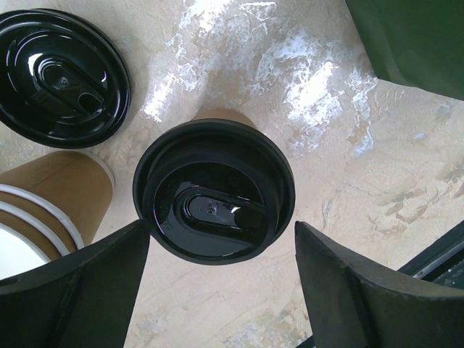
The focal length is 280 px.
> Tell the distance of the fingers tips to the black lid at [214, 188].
Roughly 1.0 inches.
